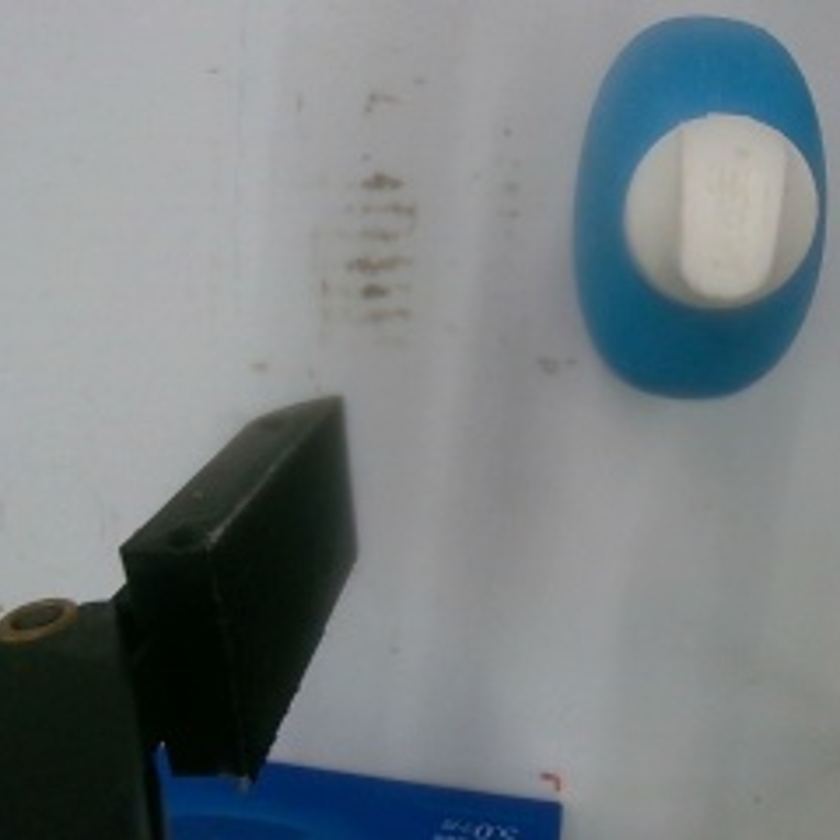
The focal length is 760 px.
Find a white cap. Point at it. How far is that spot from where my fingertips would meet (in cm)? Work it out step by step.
Where the fingertips would meet: pixel (608, 464), depth ≈ 11.2 cm
White cap: pixel (722, 194), depth ≈ 12.2 cm
Forward = object depth - fingertip depth = 12.2 - 11.2 = 1.0 cm
Right of the fingertips ≈ 2.0 cm
Down from the fingertips ≈ -4.3 cm
Distance = √(forward² + right² + down²) = √(1.0² + 2.0² + (-4.3)²) = 4.8 cm
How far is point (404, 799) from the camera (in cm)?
33.2
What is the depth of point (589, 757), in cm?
34.0
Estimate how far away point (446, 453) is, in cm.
32.7
